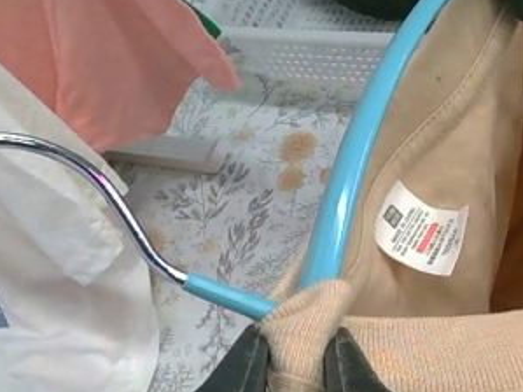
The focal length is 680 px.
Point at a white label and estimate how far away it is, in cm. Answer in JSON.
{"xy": [418, 235], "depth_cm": 19.4}
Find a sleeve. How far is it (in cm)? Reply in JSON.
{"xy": [132, 44], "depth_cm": 54.7}
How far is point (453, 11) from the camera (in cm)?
20.2
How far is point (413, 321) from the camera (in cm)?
15.3
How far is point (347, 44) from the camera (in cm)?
60.9
